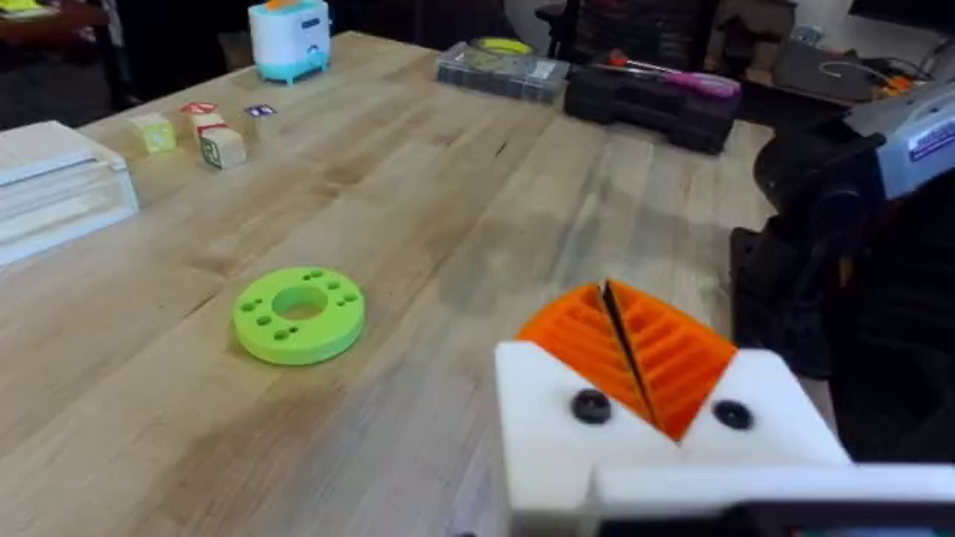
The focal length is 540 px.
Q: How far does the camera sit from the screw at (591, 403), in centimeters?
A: Around 12 cm
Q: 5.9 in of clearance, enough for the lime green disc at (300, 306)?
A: Yes
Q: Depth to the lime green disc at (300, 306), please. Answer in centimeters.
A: Around 40 cm
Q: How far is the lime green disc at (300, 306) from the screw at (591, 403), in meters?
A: Around 0.32 m
